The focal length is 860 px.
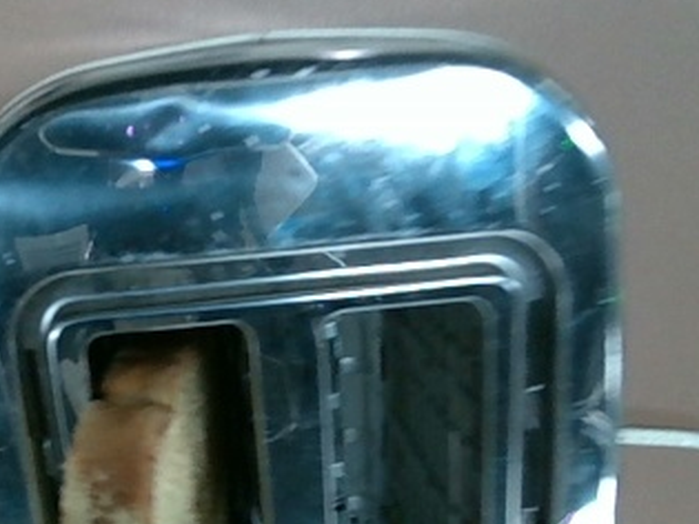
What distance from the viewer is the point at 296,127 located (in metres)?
0.179

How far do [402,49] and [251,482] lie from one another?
0.105m

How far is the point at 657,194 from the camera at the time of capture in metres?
0.399

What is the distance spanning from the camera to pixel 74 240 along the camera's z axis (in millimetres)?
175

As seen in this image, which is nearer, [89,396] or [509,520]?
[89,396]

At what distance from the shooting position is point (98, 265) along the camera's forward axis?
177 millimetres

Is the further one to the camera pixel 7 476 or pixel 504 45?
pixel 504 45

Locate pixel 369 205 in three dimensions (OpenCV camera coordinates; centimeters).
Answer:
(0.4, -1.2, 18.5)

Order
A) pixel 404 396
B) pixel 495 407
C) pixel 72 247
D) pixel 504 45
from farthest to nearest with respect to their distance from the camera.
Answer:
pixel 504 45, pixel 404 396, pixel 495 407, pixel 72 247

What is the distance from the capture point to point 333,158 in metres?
0.182

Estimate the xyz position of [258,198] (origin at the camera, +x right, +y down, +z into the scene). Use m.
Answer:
(-0.019, -0.013, 0.180)

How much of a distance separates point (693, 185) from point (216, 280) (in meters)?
0.284

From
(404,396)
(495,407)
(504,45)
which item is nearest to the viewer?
(495,407)

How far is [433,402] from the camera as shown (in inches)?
9.43

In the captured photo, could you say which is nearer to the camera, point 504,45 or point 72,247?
point 72,247

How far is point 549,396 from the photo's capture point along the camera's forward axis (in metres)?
0.206

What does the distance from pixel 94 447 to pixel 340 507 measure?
6.7 cm

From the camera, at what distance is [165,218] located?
0.580 ft

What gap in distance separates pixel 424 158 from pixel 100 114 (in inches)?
2.67

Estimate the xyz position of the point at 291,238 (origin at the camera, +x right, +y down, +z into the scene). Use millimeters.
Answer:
(-13, -5, 183)

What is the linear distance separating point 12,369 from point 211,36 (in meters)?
0.202

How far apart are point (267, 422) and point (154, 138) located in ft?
0.228

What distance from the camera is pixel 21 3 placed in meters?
0.328
